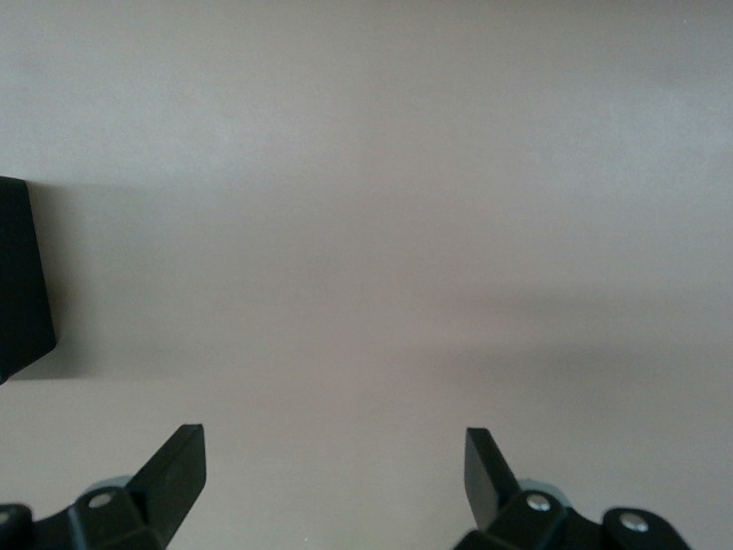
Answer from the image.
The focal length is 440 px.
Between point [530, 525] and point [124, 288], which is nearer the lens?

point [530, 525]

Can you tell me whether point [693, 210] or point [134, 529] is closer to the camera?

point [134, 529]

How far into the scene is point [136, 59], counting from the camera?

514 millimetres

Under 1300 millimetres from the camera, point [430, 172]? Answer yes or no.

yes

